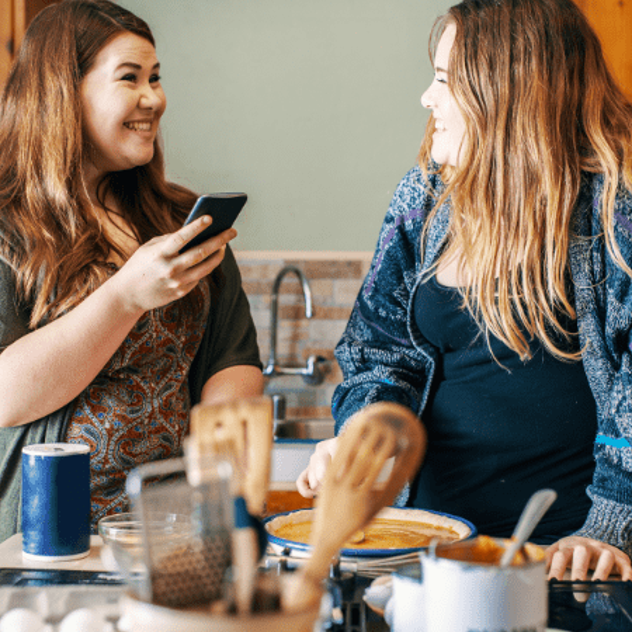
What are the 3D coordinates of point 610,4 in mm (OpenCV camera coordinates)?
(797, -842, 2409)

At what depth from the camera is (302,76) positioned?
112 inches

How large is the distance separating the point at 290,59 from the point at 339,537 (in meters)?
2.52

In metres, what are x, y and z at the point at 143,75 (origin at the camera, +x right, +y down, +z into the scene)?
(-0.29, -0.41, 1.51)

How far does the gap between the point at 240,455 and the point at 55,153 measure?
103cm

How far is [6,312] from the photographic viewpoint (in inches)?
50.5

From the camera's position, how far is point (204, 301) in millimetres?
1475

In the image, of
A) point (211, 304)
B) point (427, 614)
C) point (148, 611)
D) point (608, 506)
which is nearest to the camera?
point (148, 611)

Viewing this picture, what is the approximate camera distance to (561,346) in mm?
1254

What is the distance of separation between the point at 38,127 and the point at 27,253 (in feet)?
0.81

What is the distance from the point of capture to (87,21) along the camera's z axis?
1.47 metres

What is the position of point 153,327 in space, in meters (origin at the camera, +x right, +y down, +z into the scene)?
(-0.26, 0.02, 1.40)

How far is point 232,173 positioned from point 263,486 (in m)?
2.41

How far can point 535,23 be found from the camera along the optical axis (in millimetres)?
1258

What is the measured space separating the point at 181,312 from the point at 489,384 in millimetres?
510

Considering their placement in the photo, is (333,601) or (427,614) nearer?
(427,614)

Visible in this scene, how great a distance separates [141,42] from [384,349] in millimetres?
661

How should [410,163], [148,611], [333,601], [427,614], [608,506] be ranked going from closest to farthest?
1. [148,611]
2. [427,614]
3. [333,601]
4. [608,506]
5. [410,163]

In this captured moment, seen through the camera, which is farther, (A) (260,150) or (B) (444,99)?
(A) (260,150)

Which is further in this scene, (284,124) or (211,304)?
(284,124)

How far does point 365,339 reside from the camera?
55.0 inches

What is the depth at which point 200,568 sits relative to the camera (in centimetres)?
49

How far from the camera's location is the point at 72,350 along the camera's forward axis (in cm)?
123
